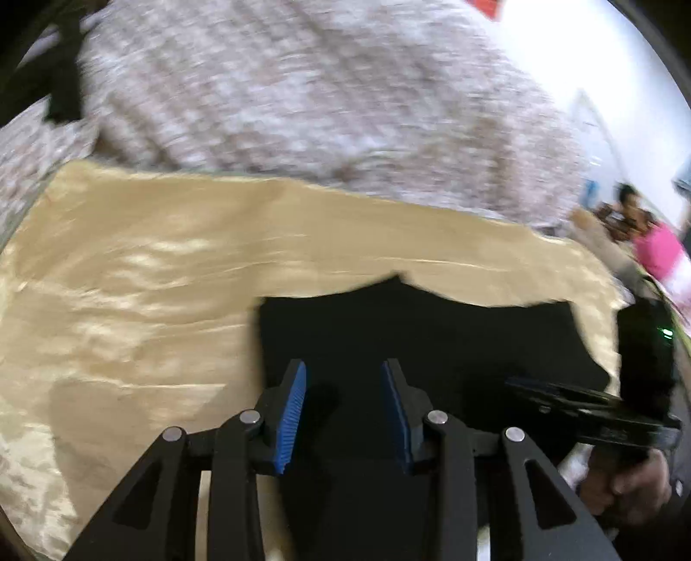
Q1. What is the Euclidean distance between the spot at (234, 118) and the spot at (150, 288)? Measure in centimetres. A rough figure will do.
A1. 30 centimeters

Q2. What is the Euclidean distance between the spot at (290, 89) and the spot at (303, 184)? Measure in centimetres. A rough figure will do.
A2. 17 centimeters

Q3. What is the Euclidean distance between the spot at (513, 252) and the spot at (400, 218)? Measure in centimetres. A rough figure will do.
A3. 25 centimeters

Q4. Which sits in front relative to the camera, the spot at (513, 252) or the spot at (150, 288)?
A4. The spot at (150, 288)

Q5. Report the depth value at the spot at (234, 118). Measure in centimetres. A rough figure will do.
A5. 32 centimeters

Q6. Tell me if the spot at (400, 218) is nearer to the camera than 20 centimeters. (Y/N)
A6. N

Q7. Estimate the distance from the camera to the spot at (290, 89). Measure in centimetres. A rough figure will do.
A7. 33 centimeters

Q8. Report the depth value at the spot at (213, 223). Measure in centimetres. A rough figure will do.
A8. 27 centimeters

